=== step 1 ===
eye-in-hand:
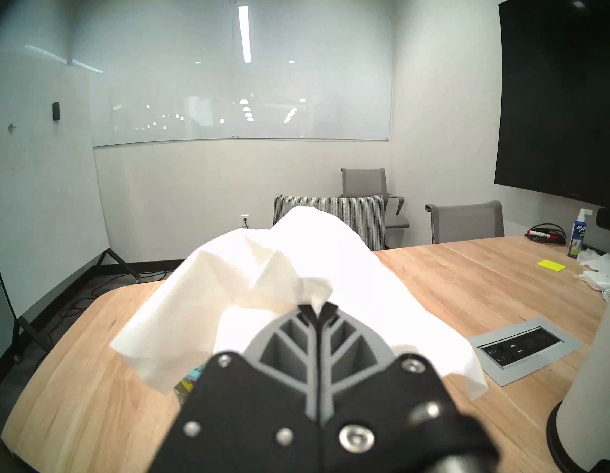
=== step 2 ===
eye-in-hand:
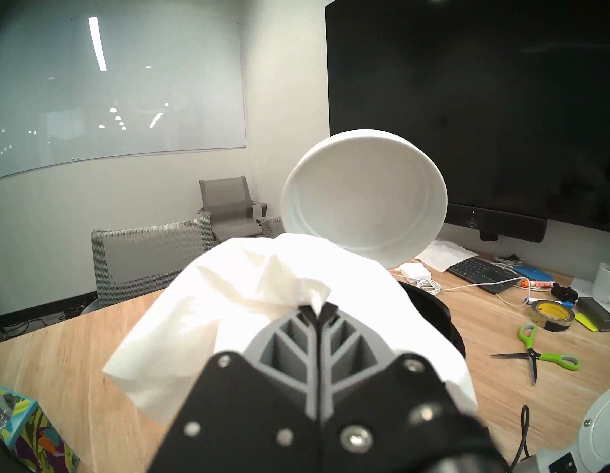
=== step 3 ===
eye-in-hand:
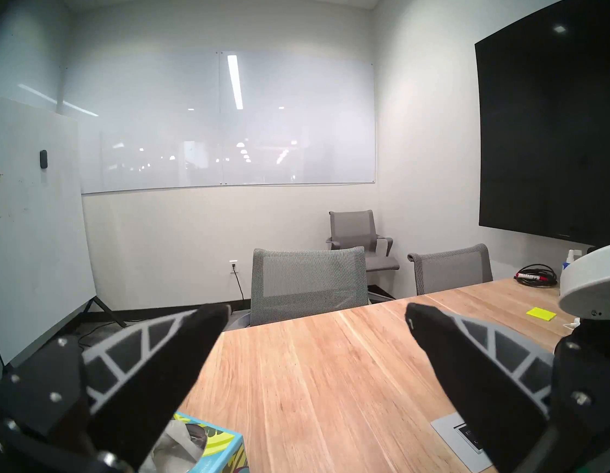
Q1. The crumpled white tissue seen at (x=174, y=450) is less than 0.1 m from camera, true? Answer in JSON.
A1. {"answer": false}

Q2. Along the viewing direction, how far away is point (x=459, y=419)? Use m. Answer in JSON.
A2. {"answer_m": 0.39}

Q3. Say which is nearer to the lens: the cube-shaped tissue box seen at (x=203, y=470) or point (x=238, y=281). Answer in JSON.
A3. {"answer": "cube-shaped tissue box seen at (x=203, y=470)"}

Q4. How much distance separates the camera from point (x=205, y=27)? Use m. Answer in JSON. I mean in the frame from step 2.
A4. {"answer_m": 2.10}

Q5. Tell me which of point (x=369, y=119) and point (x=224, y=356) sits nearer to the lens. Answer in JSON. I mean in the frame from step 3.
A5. {"answer": "point (x=224, y=356)"}

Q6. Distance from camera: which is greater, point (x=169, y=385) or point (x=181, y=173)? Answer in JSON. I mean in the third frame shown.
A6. {"answer": "point (x=181, y=173)"}

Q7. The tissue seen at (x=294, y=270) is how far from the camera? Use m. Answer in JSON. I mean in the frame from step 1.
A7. {"answer_m": 0.10}

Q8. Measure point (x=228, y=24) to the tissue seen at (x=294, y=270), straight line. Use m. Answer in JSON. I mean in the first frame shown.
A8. {"answer_m": 2.69}

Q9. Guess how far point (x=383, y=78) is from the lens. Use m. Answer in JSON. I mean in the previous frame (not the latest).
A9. {"answer_m": 1.03}

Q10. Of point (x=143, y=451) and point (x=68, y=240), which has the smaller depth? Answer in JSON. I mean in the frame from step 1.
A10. {"answer": "point (x=143, y=451)"}

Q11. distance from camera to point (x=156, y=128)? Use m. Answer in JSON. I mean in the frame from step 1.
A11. {"answer_m": 2.13}

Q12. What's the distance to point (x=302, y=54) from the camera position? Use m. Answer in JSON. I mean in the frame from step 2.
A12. {"answer_m": 1.60}

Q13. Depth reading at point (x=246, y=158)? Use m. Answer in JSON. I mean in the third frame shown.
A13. {"answer_m": 2.34}

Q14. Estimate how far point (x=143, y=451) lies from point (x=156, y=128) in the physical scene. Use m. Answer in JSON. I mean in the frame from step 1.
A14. {"answer_m": 2.44}

